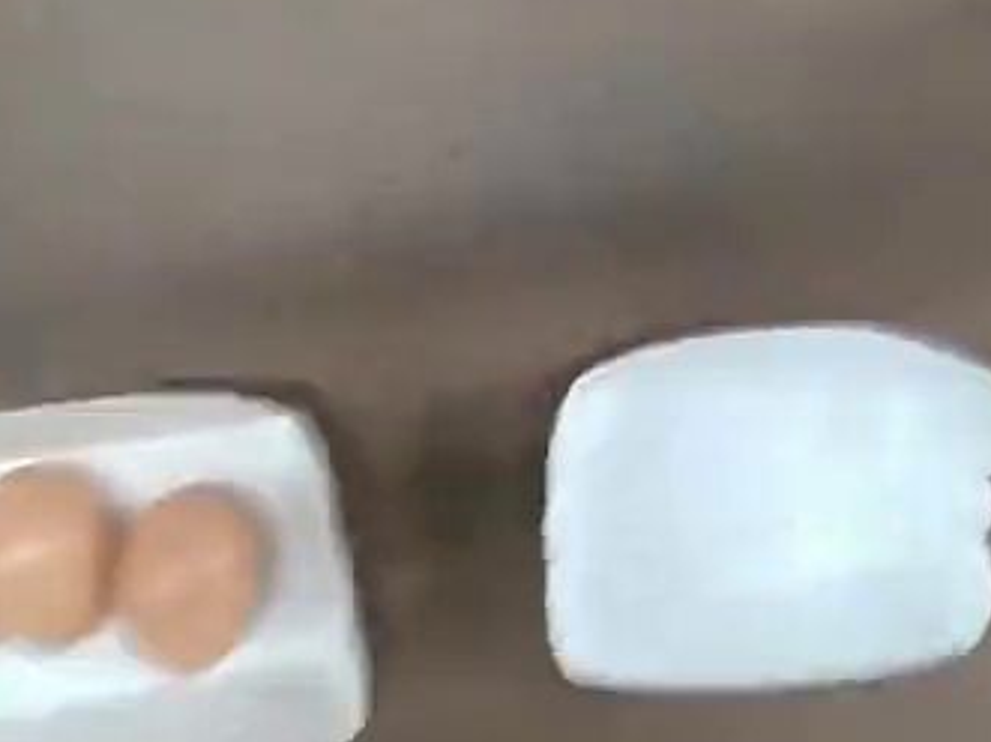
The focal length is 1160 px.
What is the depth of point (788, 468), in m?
0.364
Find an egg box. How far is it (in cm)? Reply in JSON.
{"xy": [43, 593], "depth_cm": 33.8}
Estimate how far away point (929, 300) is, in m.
0.385
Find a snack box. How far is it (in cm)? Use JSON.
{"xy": [776, 504], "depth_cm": 36.6}
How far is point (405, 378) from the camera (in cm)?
37.1
